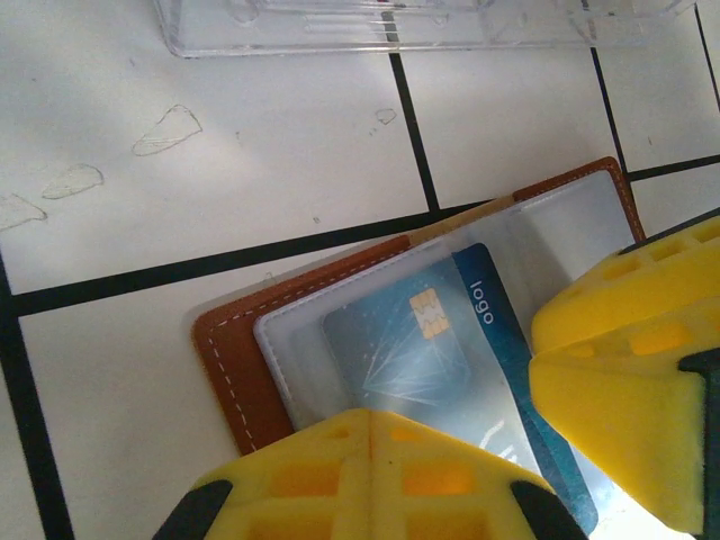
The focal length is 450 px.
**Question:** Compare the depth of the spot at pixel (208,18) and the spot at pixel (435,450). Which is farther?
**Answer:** spot at pixel (208,18)

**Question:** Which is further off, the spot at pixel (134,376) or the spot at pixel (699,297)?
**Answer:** spot at pixel (699,297)

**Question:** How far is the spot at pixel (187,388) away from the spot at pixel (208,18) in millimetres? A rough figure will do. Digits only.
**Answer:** 81

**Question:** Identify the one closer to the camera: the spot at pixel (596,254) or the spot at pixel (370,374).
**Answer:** spot at pixel (370,374)

